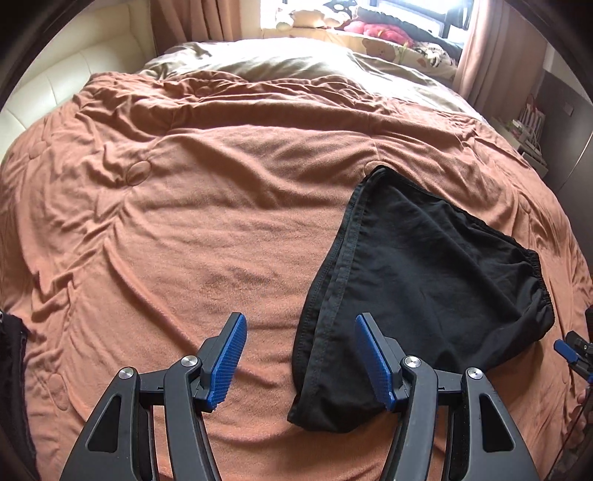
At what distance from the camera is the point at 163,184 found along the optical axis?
0.944 feet

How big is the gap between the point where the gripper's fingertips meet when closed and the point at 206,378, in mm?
71

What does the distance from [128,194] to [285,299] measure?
0.990 ft

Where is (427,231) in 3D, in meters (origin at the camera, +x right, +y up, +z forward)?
(0.157, 0.031, 0.246)

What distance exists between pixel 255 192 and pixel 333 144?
14.8cm

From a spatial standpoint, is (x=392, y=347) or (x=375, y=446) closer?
(x=392, y=347)

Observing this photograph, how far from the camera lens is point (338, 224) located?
270mm

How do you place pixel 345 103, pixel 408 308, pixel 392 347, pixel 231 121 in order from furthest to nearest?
pixel 345 103
pixel 231 121
pixel 408 308
pixel 392 347

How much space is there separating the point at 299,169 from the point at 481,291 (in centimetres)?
28.4

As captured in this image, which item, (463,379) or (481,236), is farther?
(481,236)

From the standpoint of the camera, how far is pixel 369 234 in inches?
9.74

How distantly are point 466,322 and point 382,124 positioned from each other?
0.361 m

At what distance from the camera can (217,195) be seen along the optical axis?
0.280 metres

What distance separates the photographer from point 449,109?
1.813 feet

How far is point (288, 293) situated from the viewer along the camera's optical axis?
0.711ft

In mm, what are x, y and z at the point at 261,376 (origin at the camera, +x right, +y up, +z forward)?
(-31, -100, 171)

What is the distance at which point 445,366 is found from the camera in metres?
0.155

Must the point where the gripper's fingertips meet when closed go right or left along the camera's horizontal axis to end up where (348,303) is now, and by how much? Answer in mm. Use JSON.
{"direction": "right", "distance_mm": 45}

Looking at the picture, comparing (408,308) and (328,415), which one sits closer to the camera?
(328,415)

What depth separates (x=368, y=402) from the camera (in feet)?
0.461

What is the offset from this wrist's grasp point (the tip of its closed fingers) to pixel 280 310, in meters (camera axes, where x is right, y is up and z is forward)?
(-0.015, -0.015, 0.076)

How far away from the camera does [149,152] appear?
312 mm

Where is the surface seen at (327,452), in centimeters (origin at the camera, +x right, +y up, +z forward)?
(2.4, -16.0, 13.5)

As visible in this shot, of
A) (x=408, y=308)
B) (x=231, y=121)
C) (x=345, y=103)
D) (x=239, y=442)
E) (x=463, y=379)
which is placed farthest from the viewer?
(x=345, y=103)

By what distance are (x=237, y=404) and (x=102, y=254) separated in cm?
25.7

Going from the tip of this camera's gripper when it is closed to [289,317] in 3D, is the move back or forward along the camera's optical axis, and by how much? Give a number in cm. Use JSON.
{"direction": "forward", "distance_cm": 7.3}

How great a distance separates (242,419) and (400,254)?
8.83 inches
